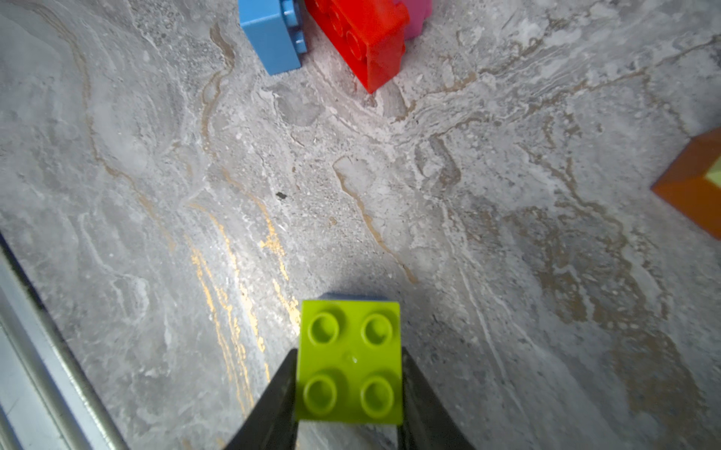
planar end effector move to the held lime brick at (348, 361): left: 0.1 centimetres, up: 1.6 centimetres
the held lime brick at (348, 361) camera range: 7.9 centimetres
